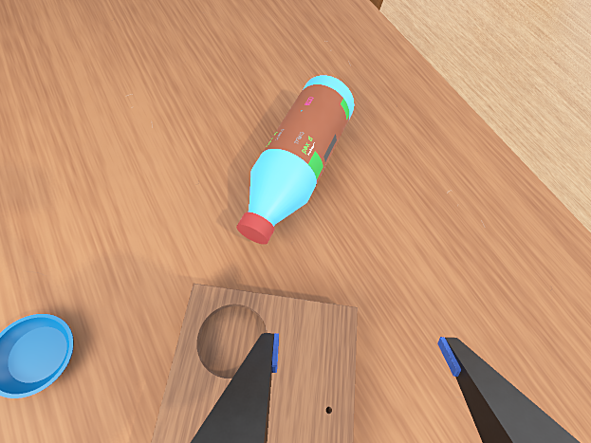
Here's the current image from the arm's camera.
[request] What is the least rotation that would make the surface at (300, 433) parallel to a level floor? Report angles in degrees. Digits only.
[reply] 0
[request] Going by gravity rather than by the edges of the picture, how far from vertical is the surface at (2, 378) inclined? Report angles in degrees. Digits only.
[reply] 39
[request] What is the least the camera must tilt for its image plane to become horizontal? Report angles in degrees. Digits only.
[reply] 26
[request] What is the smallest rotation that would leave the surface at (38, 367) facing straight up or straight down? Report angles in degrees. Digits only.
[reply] 0
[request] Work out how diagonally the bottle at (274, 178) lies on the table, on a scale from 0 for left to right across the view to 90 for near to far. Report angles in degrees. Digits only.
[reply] 66
